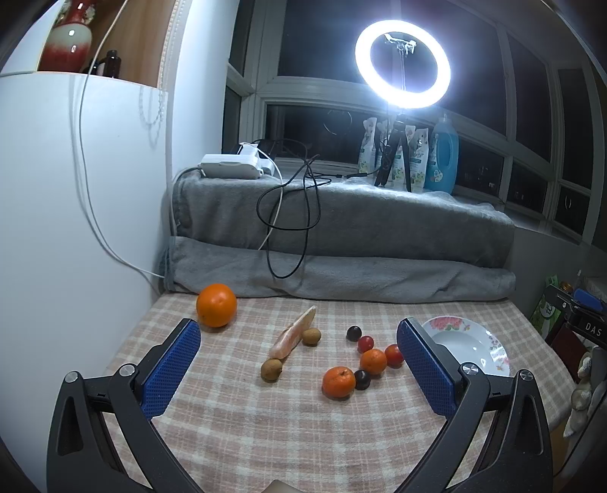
**How far away does pixel (x=166, y=195) sit from the point where this was shot in inches? Roughly is fine. Number only.**
16

**camera to pixel (x=268, y=306) distance pls
Give it in inches. Roughly is fine. Number only.**
16

**Estimate the camera's range to pixel (x=148, y=207). Give it in inches. Roughly is fine. Number only.**
14

**Looking at this photo, what's the depth of pixel (x=480, y=269) in inches? Roughly is fine. Number only.**
17

**Which one is more in the foreground, pixel (x=222, y=206) or pixel (x=150, y=330)?**
pixel (x=150, y=330)

